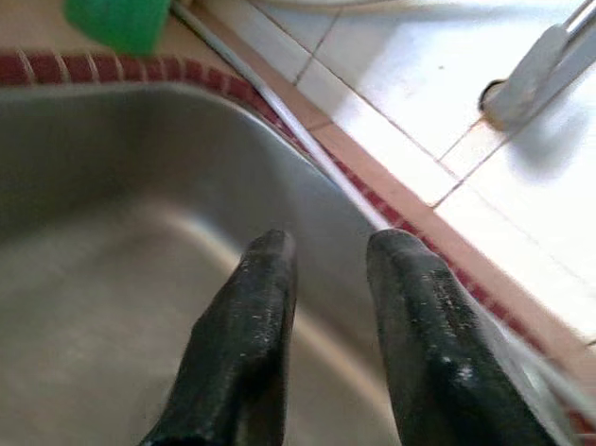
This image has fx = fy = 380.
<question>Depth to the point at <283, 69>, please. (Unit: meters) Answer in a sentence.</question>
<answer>I'd estimate 0.380 m.</answer>
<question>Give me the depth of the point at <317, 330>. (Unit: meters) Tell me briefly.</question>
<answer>About 0.365 m from the camera.</answer>
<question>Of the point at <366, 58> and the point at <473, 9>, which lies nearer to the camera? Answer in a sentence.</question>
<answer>The point at <473, 9> sits closer.</answer>
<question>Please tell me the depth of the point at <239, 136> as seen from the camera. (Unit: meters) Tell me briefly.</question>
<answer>Roughly 0.319 m from the viewpoint.</answer>
